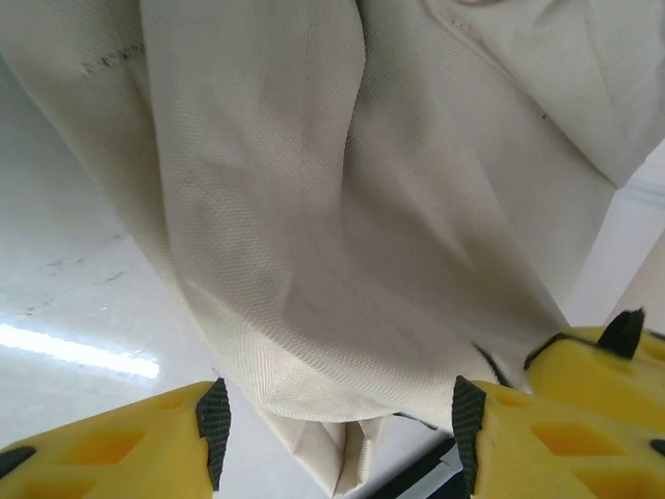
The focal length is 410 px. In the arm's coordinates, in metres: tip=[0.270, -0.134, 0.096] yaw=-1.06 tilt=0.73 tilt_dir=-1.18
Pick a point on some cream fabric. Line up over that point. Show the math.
Cream fabric: at (368, 186)
Going straight down, the gripper lands at: (192, 265)
Error right in the image ≈ 0.079 m
Error up in the image ≈ 0.011 m
Image right, in the arm's axes = (cos(yaw), sin(yaw)) = (cos(-1.06), sin(-1.06)) = (0.489, -0.872)
Image up, in the arm's axes = (-sin(yaw), cos(yaw)) = (0.872, 0.489)
Move = error right × image right + error up × image up = 0.079 × (0.489, -0.872) + 0.011 × (0.872, 0.489) = (0.048, -0.064) m
New position = tip + move = (0.270, -0.134) + (0.048, -0.064) = (0.318, -0.198) m
Length of the move = √(0.048² + (-0.064)²) = 0.080 m
Lined up already (within 0.02 m)? 0.080 ≥ 0.02, so no
